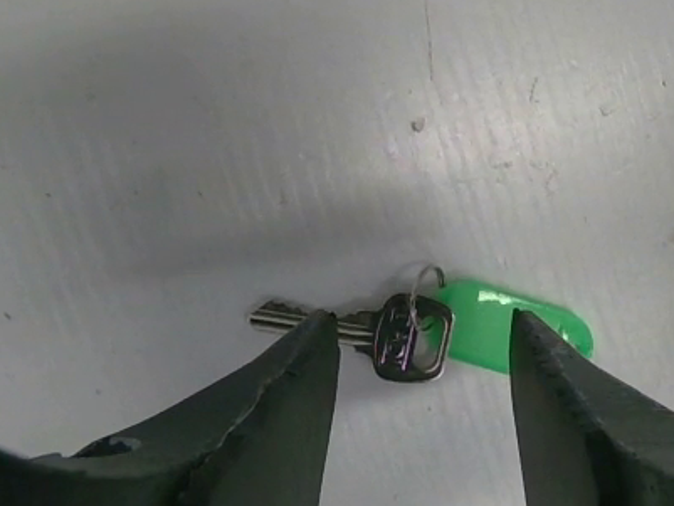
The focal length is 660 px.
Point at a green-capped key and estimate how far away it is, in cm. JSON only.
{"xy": [483, 308], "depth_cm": 17.7}
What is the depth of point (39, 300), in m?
0.160
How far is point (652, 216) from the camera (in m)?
0.184
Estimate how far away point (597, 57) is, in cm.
17.4
